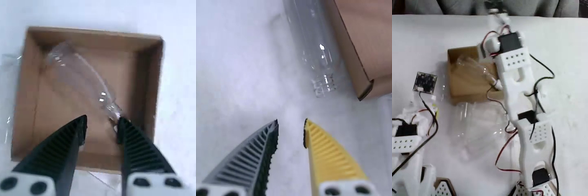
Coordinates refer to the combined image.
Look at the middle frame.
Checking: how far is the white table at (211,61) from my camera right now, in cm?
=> Approx. 22.1 centimeters.
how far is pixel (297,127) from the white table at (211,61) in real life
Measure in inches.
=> Approx. 5.2 inches.
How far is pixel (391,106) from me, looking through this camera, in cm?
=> Approx. 16.9 centimeters.
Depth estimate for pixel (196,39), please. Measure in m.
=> Approx. 0.235 meters.
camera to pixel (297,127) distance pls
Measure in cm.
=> Approx. 18.0 centimeters.
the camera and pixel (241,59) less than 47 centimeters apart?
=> Yes.
